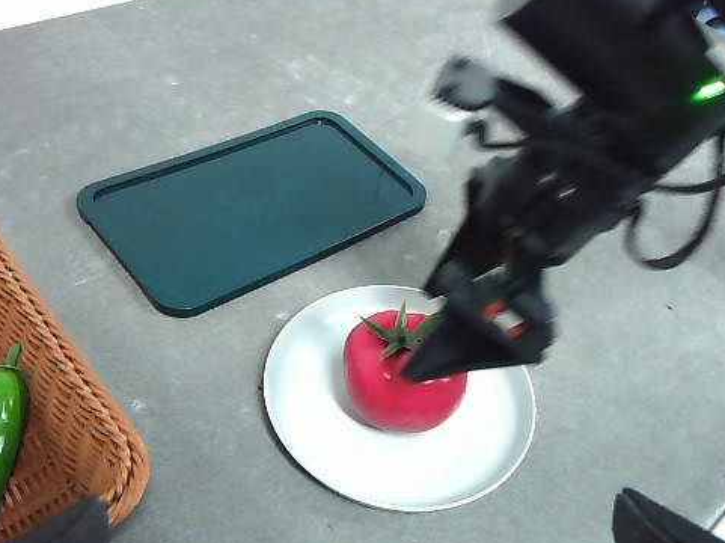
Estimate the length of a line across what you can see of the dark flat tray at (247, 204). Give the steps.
True size ≈ 26.8 cm
Edge pixels: (117, 258), (399, 164)
Size in the image = √((399 − 117)² + (258 − 164)²) = 297 px
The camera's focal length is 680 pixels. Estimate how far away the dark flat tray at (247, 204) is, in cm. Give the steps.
Distance = focal length × true size / size in the image = 680 × 26.8 / 297 = 61.4 cm
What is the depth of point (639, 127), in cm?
31.3
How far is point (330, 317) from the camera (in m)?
0.510
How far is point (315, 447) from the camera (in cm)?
44.6
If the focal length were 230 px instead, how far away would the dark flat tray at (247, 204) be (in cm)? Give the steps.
Distance = focal length × true size / size in the image = 230 × 26.8 / 297 = 20.8 cm
